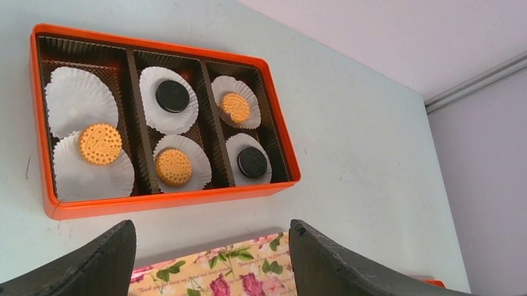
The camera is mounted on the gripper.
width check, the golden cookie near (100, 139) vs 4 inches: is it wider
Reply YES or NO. NO.
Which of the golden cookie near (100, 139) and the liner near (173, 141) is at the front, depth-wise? It's the golden cookie.
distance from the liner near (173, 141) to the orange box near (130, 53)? Estimated: 4.6 inches.
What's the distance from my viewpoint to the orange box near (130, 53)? It's 15.9 inches away.
